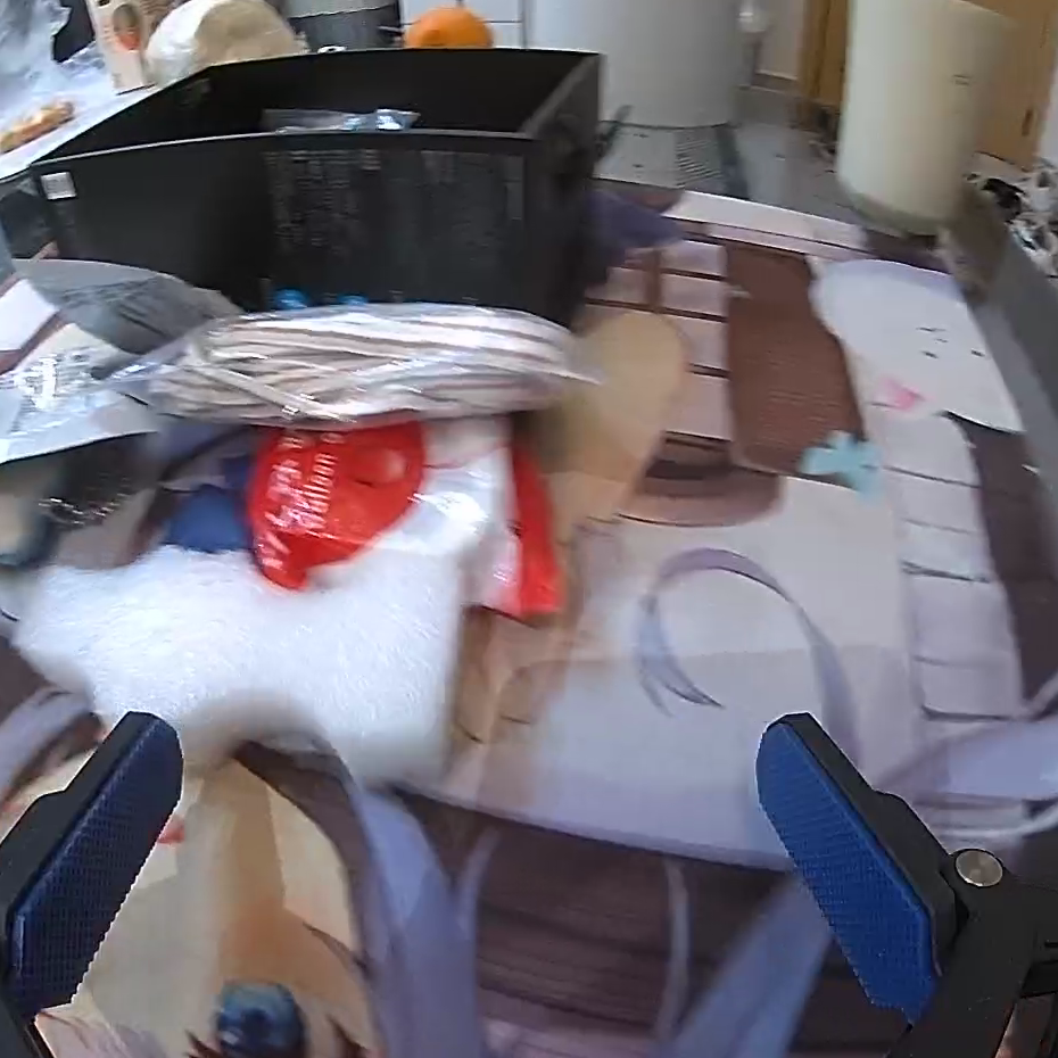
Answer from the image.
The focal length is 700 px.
Is a leftward sweep from the image centre the one that risks meeting the black box @ (327, 217)?
=> Yes.
Would a gripper starting at the right edge of the image have more or less risk of hitting the fluffy white cloth @ (258, 638) than one at the left edge?
=> Less.
Someone sharing the camera's viewpoint is told to glance toward the black box @ (327, 217). With 12 o'clock straight ahead, should they glance nearer 9 o'clock or 3 o'clock?
=> 9 o'clock.
Measured horizontally, which side edge of the photo is a longer distance from the red packet @ (338, 496): left or right?
=> Right.
